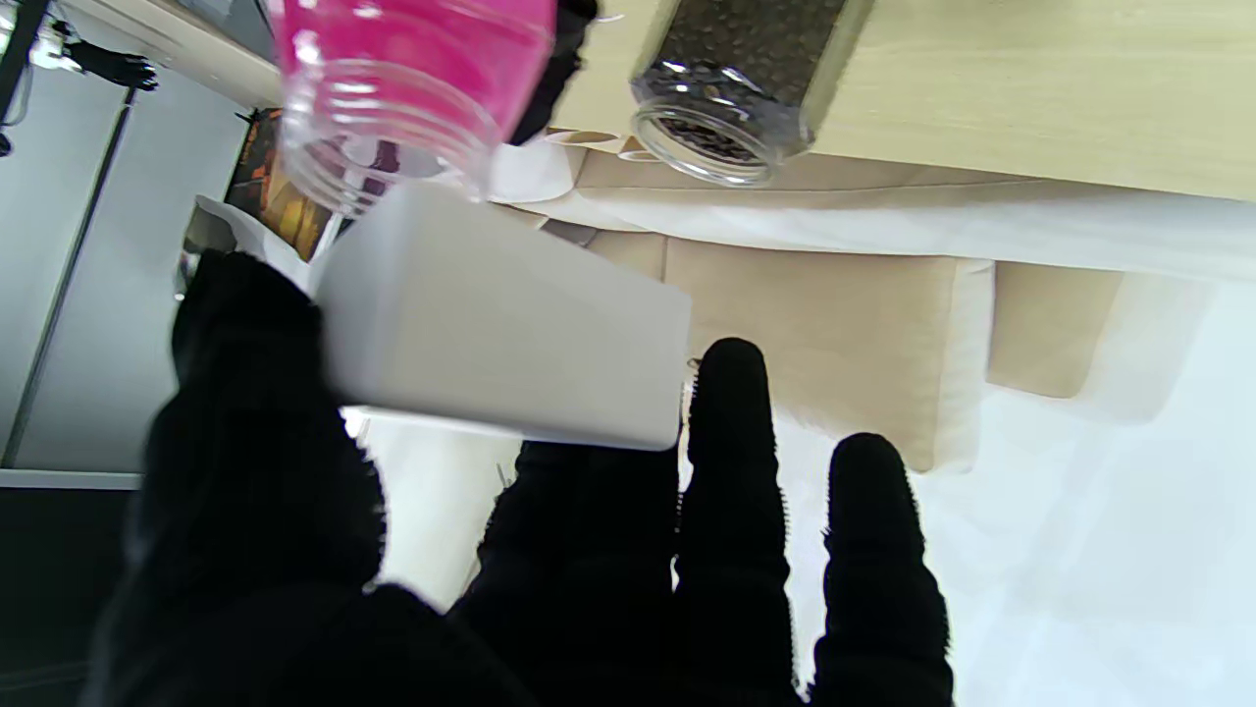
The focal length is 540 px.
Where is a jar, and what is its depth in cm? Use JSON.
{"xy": [743, 60], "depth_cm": 27.1}
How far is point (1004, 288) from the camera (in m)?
0.479
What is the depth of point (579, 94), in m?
0.732
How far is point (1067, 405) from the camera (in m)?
0.421
